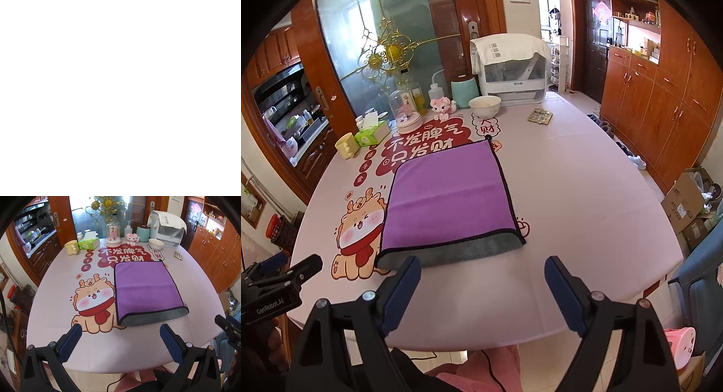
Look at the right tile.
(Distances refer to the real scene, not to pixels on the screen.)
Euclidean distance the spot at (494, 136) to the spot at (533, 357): 40.4 in
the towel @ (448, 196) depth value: 16.1 in
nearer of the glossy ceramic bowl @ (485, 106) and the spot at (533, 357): the glossy ceramic bowl @ (485, 106)
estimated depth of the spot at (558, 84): 95.1 in
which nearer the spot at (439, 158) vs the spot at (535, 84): the spot at (439, 158)
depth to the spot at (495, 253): 12.6 in
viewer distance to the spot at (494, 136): 21.0 in
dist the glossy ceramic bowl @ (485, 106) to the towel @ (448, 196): 15.5 in
